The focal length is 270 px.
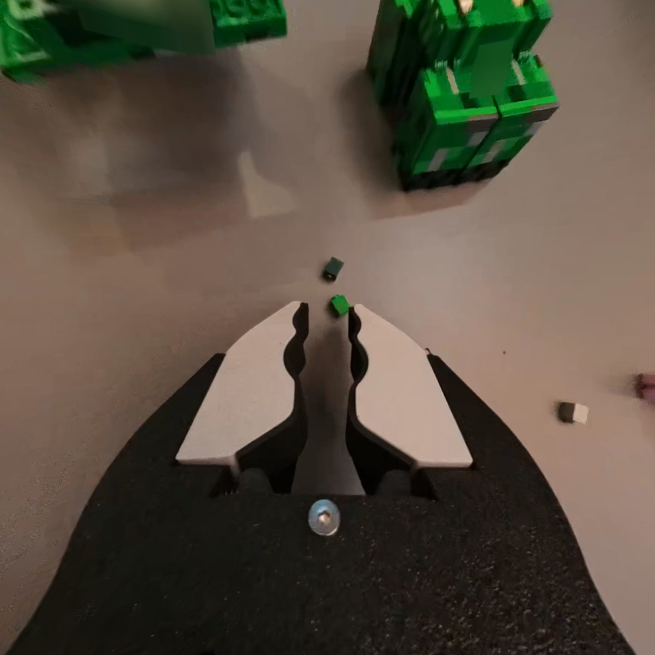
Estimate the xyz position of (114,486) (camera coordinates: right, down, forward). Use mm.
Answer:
(-44, 33, 57)

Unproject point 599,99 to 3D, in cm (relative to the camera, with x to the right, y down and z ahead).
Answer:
(19.9, -16.7, 20.2)

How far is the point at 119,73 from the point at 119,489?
24.8 cm

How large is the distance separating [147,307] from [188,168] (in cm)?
8.9

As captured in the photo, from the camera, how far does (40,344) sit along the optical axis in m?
0.146

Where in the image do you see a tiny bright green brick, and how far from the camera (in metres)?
[339, 305], 0.154 metres

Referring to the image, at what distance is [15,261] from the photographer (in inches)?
5.98

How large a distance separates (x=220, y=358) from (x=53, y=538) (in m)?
0.137

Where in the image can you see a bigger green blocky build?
[471,106]

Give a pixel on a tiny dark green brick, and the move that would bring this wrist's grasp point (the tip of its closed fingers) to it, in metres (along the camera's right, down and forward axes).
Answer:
(333, 268), offset (0.003, -0.024, 0.014)

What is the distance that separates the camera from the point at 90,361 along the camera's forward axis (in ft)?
0.480

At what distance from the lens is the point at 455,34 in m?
0.124

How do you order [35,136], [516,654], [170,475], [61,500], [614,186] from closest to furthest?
[516,654] → [170,475] → [61,500] → [35,136] → [614,186]

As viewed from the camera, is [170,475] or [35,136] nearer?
[170,475]

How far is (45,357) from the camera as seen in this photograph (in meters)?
0.145

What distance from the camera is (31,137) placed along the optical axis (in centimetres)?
16.5

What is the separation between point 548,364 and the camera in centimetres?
16.5

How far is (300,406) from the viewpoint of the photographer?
0.076 meters

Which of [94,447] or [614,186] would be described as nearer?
[94,447]
